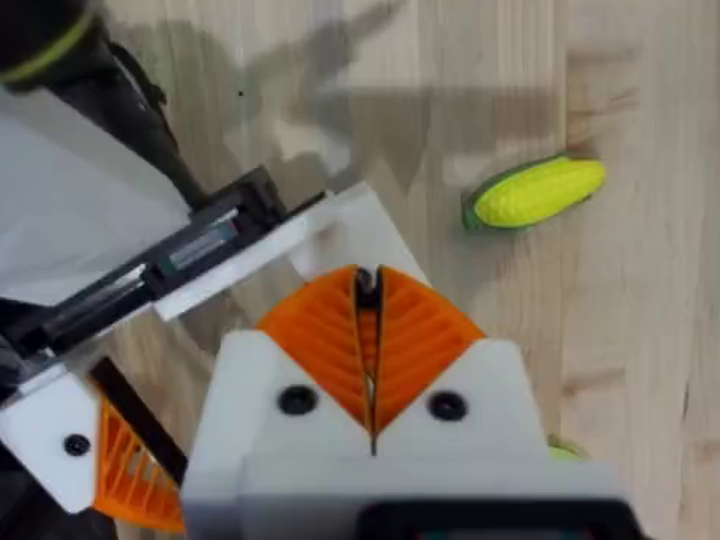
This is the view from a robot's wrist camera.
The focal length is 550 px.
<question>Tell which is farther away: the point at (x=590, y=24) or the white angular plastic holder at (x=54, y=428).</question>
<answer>point at (x=590, y=24)</answer>
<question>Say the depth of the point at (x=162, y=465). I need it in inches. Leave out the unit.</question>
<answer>9.0</answer>
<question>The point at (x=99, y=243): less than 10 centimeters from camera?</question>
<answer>No.</answer>
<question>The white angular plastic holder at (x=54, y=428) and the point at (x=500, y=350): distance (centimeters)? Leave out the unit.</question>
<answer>17.3</answer>
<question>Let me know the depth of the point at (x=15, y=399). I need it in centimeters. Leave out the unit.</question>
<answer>21.2</answer>
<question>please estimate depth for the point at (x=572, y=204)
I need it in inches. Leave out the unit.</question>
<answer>14.5</answer>
